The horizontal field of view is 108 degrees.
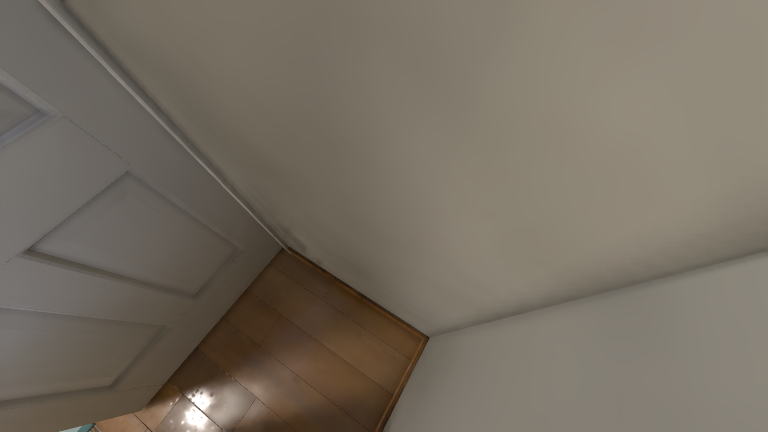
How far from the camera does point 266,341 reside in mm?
1163

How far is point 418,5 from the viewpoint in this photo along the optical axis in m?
0.127

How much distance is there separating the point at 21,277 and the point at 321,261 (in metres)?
0.683

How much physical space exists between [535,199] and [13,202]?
0.775 m

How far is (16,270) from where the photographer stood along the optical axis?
20.60 inches

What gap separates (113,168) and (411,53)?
70.4 cm

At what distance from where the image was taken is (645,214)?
148mm

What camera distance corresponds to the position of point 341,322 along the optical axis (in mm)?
1194

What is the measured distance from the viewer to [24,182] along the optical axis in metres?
0.472

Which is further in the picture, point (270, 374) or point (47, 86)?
point (270, 374)

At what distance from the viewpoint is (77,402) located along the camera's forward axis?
2.596 feet

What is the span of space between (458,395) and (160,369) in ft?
3.747

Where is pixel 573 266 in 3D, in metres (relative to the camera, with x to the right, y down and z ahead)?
(0.147, 0.039, 0.219)

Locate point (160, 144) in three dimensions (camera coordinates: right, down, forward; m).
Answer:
(-0.494, -0.158, 0.625)

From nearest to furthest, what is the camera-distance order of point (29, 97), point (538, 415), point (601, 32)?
1. point (601, 32)
2. point (538, 415)
3. point (29, 97)

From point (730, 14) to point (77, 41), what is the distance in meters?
0.713

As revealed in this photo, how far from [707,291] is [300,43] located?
0.273 metres

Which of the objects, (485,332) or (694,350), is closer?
(694,350)

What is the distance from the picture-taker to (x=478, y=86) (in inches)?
5.59

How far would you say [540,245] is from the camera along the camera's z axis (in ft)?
0.723

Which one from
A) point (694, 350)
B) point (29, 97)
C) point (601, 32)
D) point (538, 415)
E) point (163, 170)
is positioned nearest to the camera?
point (601, 32)

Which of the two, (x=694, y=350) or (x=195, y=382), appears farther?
(x=195, y=382)

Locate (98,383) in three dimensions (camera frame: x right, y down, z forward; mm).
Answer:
(-841, 493, 832)
